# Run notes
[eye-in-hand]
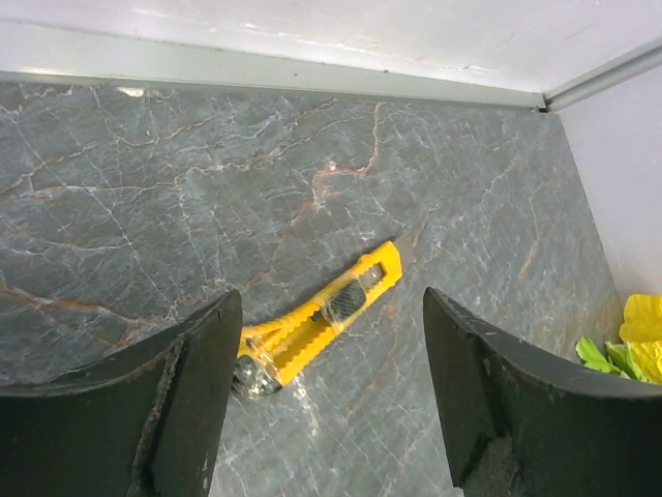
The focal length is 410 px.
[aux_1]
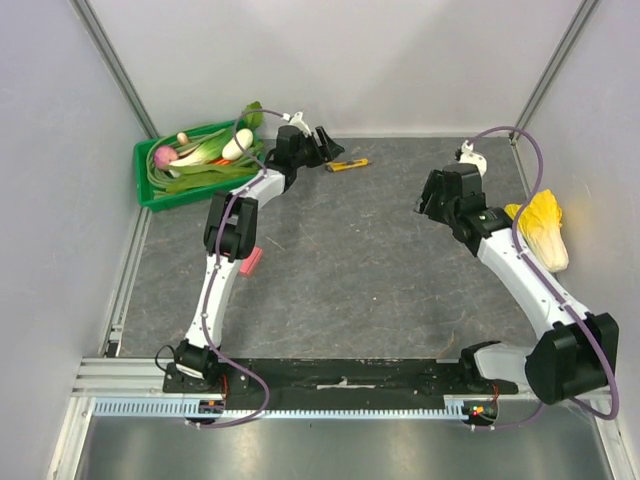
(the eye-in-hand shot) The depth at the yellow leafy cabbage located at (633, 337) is 52 cm.
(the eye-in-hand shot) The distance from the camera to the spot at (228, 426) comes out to 16 cm.
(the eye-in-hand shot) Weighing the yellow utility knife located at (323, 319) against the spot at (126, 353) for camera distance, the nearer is the spot at (126, 353).
